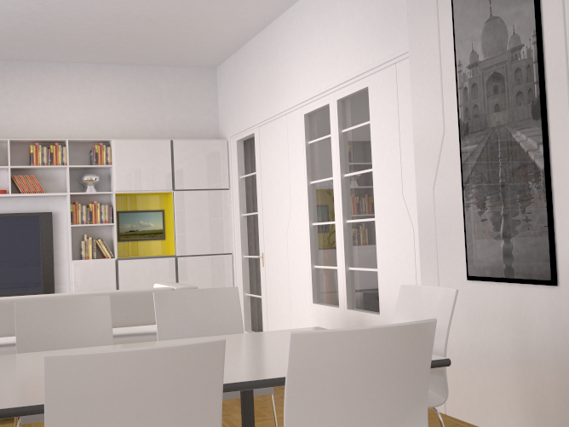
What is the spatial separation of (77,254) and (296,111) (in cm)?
356

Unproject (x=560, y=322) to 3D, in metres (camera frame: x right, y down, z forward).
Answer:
(1.41, 0.56, 3.89)

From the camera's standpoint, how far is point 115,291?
5.43m

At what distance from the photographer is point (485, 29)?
4360mm

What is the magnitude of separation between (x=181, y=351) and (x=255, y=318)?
7.65 m

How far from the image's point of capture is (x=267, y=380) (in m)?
2.52

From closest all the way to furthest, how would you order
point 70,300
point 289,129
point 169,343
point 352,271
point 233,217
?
point 169,343 → point 70,300 → point 352,271 → point 289,129 → point 233,217

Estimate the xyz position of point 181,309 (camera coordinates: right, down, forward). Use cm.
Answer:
(-56, 52, 406)

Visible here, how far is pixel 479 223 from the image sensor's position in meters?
4.48

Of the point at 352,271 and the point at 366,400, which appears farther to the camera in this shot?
the point at 352,271

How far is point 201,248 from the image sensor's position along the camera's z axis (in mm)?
9565

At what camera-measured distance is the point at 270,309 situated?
8.45 metres

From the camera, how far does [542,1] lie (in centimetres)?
393

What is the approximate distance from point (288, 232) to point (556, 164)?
4.24 metres

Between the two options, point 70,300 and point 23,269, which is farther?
point 23,269

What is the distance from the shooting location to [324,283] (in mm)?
7167

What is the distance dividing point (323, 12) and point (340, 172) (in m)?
1.50

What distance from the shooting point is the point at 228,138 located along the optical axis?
974 cm

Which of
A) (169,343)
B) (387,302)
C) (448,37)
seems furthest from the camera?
(387,302)

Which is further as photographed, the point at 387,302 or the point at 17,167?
the point at 17,167

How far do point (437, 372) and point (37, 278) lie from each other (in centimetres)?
682

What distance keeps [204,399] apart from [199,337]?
201 cm

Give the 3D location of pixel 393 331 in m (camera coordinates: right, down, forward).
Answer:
(0.32, 0.34, 2.19)
